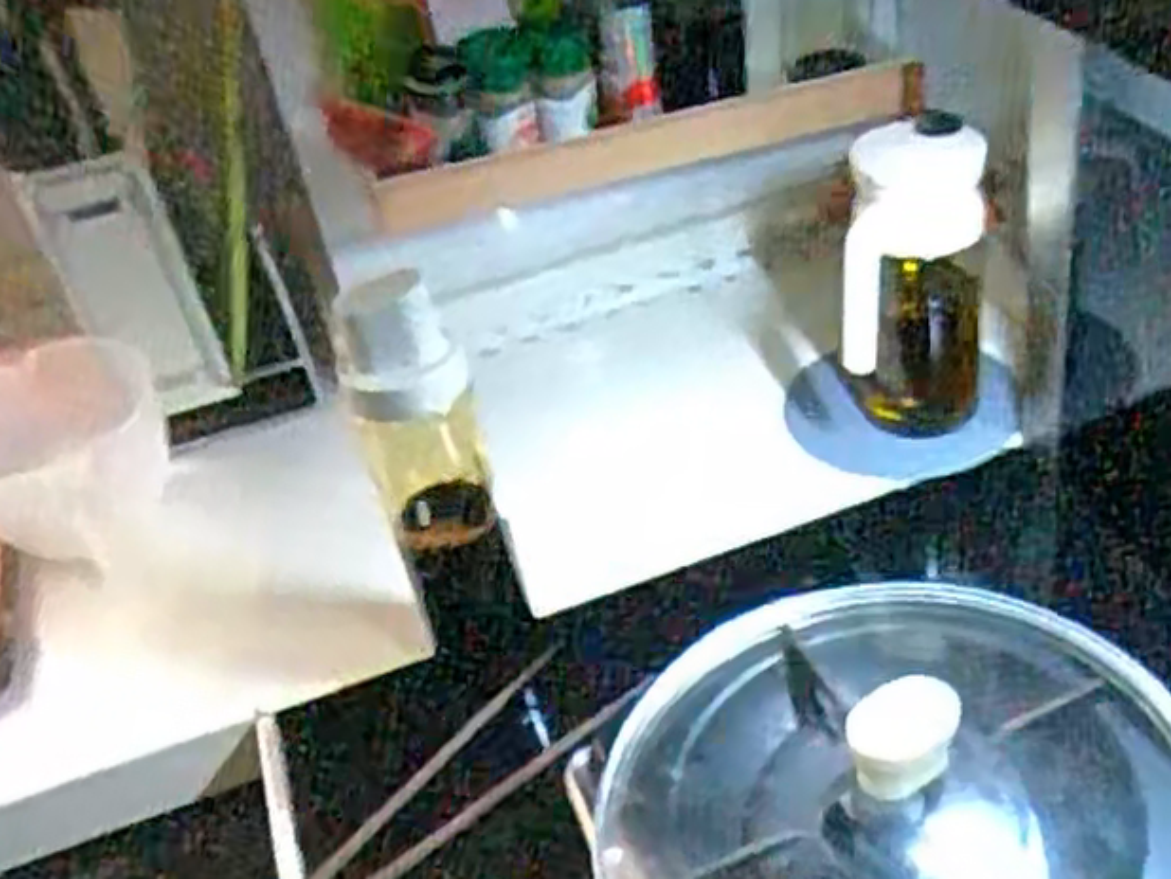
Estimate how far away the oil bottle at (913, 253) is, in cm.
82.9
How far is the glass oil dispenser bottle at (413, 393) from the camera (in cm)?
66.3
